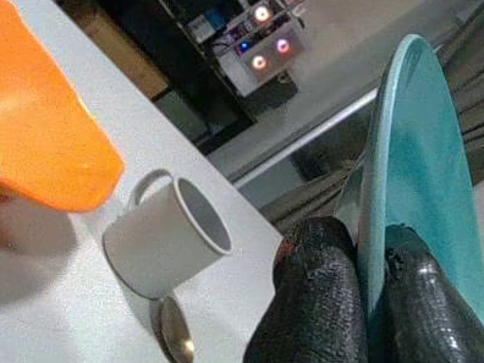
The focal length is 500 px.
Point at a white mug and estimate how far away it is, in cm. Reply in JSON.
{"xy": [170, 236], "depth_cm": 38.7}
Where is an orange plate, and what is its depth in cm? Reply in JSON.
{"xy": [7, 127], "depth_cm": 33.7}
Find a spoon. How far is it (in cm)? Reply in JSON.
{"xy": [172, 334], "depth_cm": 40.2}
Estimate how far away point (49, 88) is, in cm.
36.1
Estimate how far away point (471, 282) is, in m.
0.24
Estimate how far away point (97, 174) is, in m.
0.35
